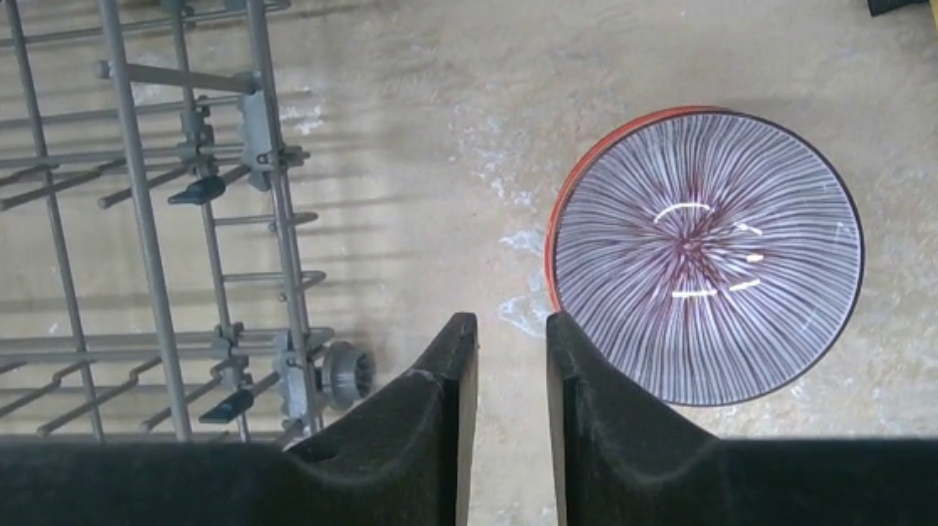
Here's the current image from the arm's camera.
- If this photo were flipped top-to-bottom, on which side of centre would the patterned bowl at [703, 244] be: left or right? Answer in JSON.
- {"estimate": "right"}
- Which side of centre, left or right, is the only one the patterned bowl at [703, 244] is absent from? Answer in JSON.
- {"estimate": "left"}
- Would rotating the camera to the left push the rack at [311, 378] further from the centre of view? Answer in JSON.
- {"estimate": "no"}
